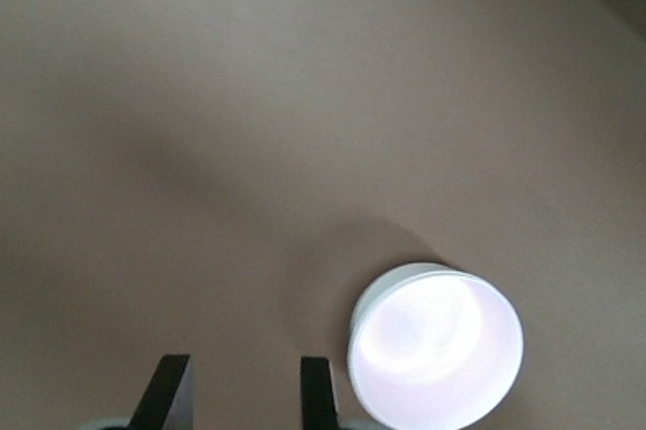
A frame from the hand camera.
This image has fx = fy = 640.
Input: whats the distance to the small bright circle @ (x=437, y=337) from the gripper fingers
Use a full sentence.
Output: The Euclidean distance from the gripper fingertips to the small bright circle @ (x=437, y=337) is 13.0 in.
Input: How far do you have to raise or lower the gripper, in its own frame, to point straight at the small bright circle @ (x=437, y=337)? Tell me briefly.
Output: Move the gripper 3.9 in down.
